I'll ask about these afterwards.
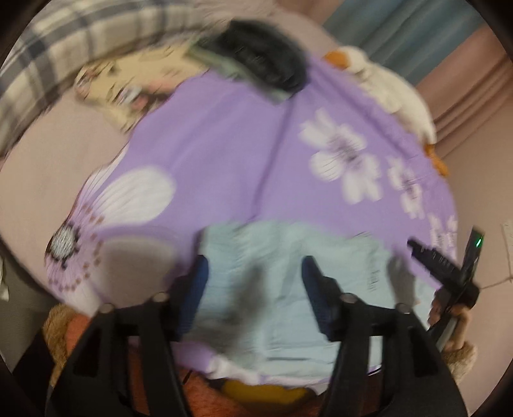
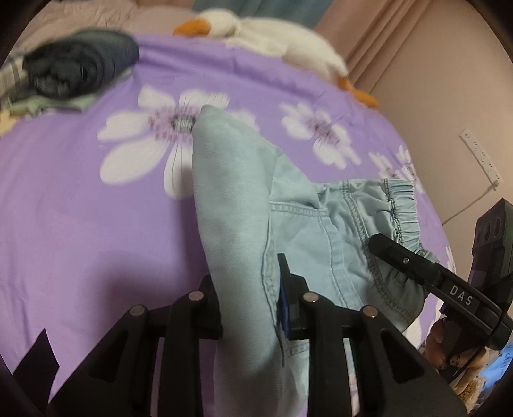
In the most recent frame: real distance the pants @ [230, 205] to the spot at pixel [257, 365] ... 0.072 m
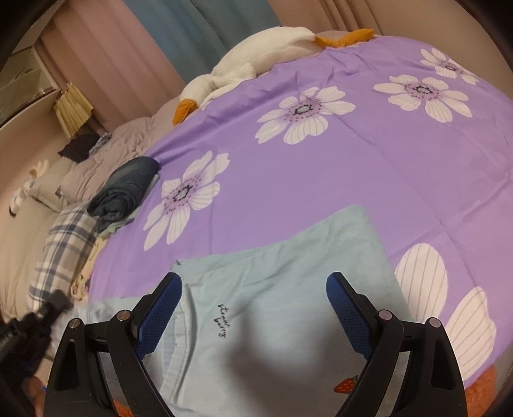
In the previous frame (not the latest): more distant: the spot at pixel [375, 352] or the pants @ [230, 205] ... The pants @ [230, 205]
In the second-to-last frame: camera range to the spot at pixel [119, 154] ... 0.172 m
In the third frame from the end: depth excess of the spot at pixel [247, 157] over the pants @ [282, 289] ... 0.076 m
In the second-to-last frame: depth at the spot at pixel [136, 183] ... 0.165 m
